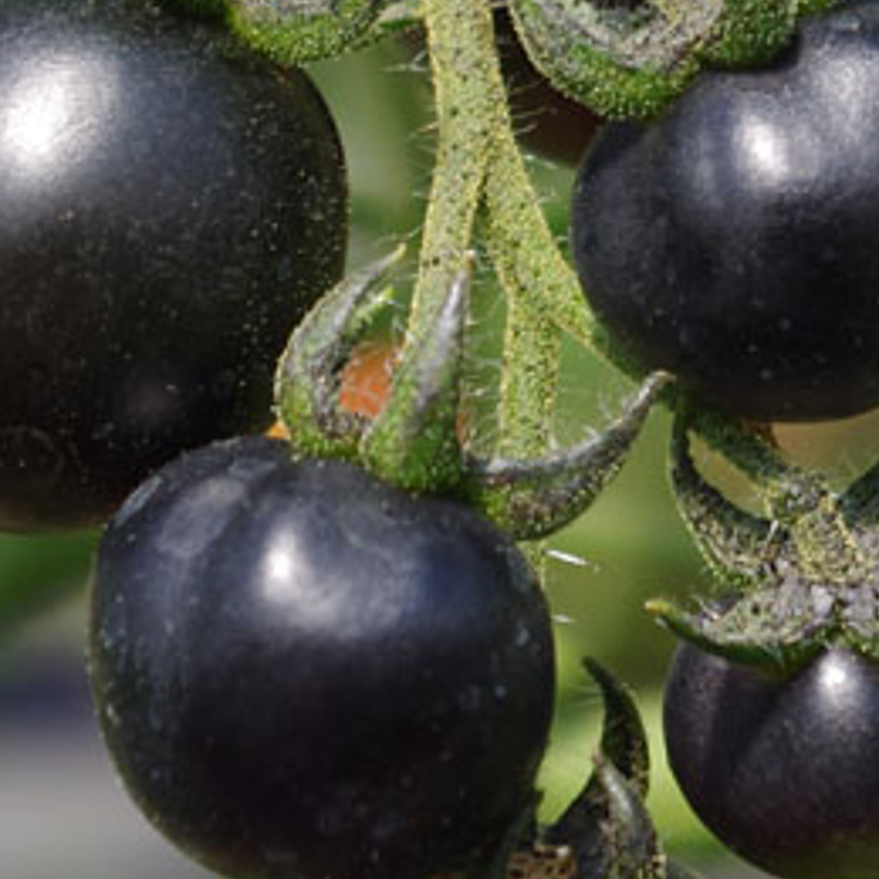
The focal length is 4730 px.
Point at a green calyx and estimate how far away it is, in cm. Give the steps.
Position in the image: (434, 414)
Opposite edges: (289, 346), (600, 488)
Apparent size = √((600 - 289)² + (488 - 346)²) = 342 px
Physical size ≈ 1.7 cm
Depth = focal length × physical size / apparent size = 4730 × 1.7 / 342 = 23.5 cm
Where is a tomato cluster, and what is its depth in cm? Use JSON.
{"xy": [333, 589], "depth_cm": 22.3}
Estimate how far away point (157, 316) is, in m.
0.236
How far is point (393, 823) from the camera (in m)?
0.225
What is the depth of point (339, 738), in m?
0.223
